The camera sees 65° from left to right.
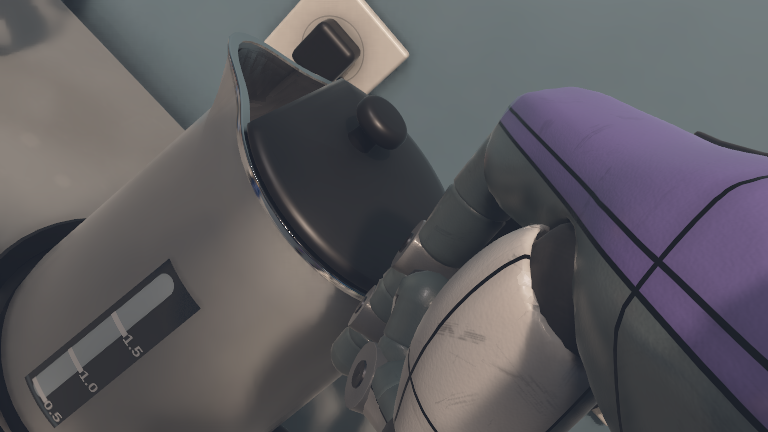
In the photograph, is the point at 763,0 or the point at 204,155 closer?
the point at 204,155

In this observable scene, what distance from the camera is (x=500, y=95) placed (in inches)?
17.41

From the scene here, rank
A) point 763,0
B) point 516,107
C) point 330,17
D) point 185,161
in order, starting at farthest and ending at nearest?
point 330,17 > point 763,0 > point 185,161 > point 516,107

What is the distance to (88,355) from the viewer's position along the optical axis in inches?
10.05

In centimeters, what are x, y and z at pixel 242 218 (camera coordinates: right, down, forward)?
(-5.0, 0.1, 21.5)

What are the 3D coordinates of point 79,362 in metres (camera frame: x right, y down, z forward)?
(-0.130, 0.063, 0.258)

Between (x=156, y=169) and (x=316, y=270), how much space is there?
3.74 inches

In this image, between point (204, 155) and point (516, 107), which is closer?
point (516, 107)

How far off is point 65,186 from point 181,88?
0.150 m

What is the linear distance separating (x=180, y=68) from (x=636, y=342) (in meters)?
0.506

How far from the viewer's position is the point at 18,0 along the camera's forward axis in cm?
46.2

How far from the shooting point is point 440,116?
1.518ft

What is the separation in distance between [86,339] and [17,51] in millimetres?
285

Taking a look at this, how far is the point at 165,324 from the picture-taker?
0.236 metres

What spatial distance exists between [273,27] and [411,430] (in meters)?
0.420

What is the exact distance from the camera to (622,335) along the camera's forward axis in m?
0.069

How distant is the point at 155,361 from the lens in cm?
24.5

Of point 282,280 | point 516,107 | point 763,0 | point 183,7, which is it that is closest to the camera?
point 516,107

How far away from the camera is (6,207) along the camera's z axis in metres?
0.368

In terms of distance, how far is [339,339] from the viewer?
0.587 ft

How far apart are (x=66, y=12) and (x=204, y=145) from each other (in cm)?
34.9

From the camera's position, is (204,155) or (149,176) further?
(149,176)

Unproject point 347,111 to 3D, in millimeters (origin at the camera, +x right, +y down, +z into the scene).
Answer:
(-16, -45, 262)
